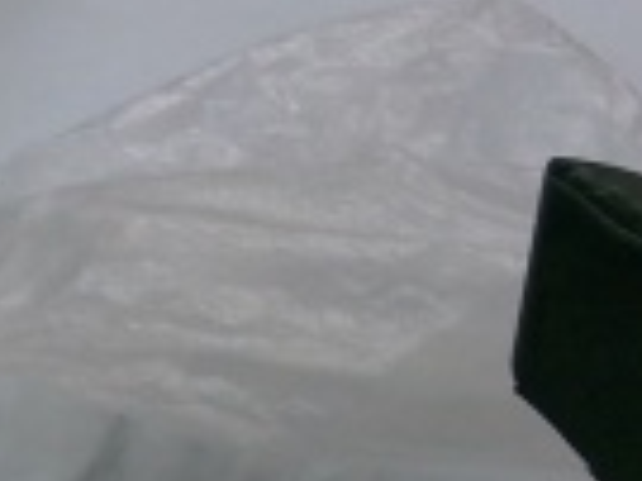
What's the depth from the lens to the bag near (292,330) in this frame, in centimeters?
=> The bag near (292,330) sits about 21.9 centimeters away.
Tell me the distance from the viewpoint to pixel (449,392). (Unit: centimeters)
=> 21.2 centimeters, roughly.
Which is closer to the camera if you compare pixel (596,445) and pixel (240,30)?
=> Pixel (596,445) is closer to the camera.
